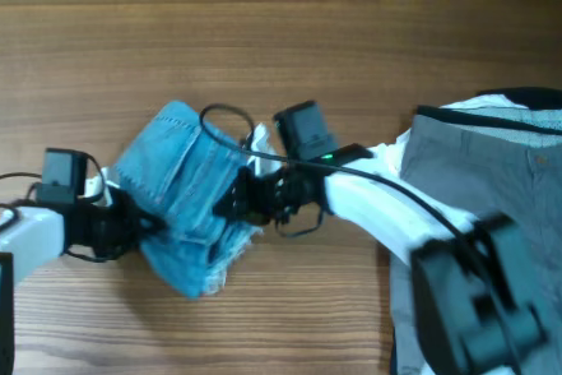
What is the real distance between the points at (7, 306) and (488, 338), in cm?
39.8
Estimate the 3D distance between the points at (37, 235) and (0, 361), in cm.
17.2
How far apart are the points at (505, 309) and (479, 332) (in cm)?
3.3
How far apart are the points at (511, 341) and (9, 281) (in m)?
0.418
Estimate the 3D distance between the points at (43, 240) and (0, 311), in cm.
17.0
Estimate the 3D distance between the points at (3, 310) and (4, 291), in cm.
1.6
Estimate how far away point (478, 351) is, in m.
0.472
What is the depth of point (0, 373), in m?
0.482
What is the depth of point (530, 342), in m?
0.478
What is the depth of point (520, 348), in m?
0.478
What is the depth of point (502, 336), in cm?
47.6
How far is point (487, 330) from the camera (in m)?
0.477
